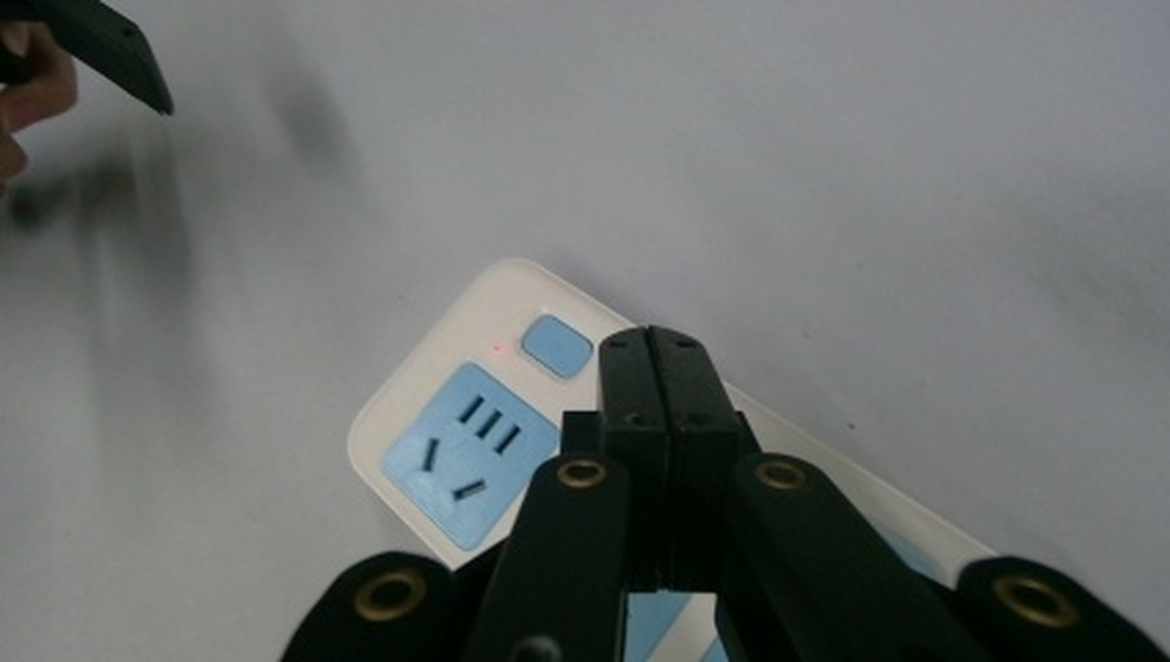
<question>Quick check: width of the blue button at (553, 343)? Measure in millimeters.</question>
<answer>Close to 12 millimeters.</answer>
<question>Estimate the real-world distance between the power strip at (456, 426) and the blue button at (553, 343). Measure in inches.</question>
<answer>Somewhere around 1.2 inches.</answer>
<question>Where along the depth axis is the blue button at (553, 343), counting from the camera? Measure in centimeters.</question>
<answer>I'd estimate 15.0 centimeters.</answer>
